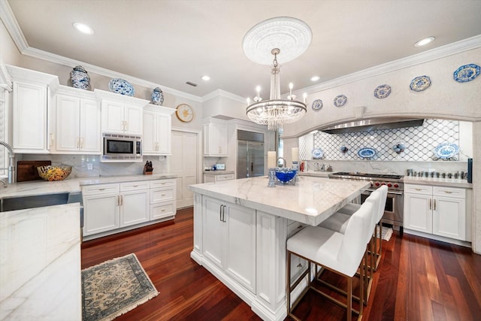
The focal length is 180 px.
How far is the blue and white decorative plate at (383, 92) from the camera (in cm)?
312.9
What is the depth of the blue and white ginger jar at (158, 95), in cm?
372.1
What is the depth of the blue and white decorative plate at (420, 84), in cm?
279.3
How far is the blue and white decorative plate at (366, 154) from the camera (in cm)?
391.1
